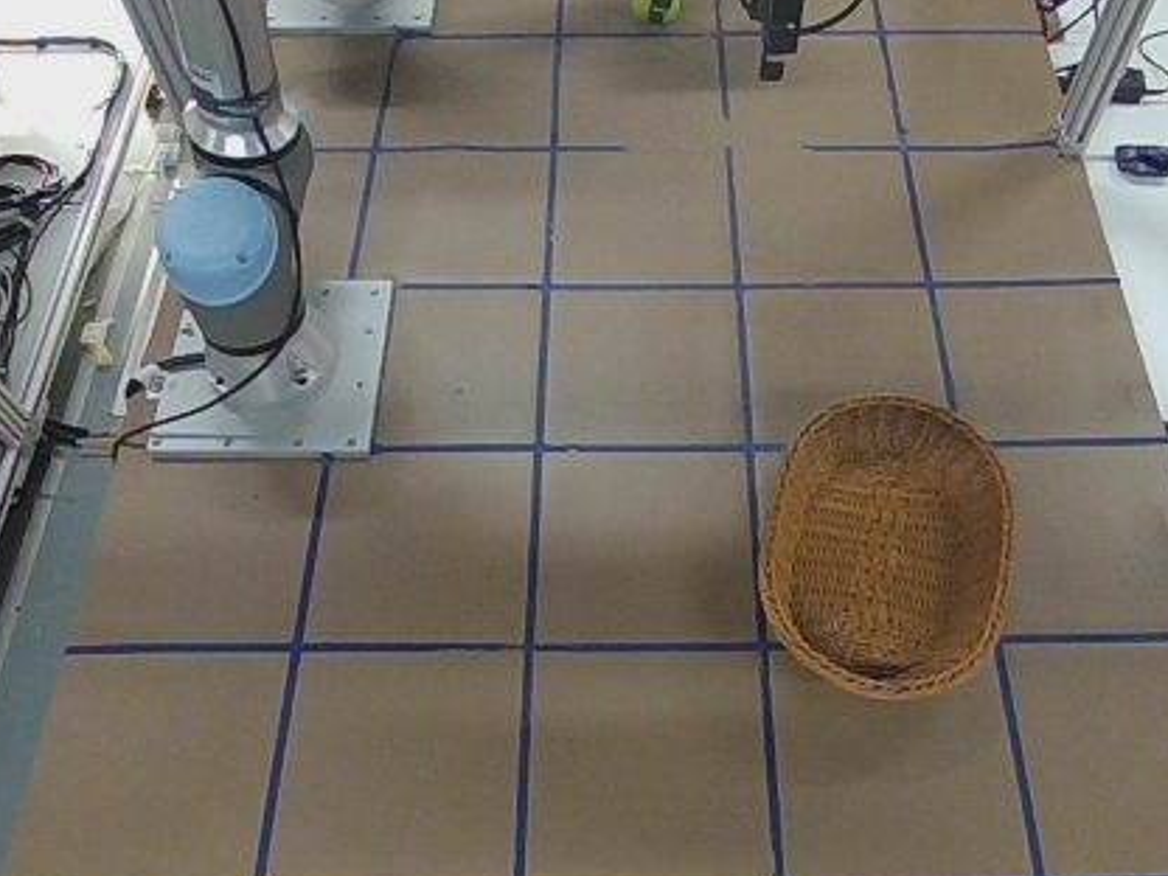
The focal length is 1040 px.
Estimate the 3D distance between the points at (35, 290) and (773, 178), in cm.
162.8
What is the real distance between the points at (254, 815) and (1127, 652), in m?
0.877
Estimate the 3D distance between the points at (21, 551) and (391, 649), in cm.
135.1
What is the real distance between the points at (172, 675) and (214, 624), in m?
0.064
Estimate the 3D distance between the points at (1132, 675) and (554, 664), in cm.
58.3
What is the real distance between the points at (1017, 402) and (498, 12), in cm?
97.1
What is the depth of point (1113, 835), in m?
0.966
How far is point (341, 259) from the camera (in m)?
1.324
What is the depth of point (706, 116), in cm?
145.4
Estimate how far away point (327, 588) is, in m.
1.096
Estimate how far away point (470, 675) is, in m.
1.051
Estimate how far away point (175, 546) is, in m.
1.122
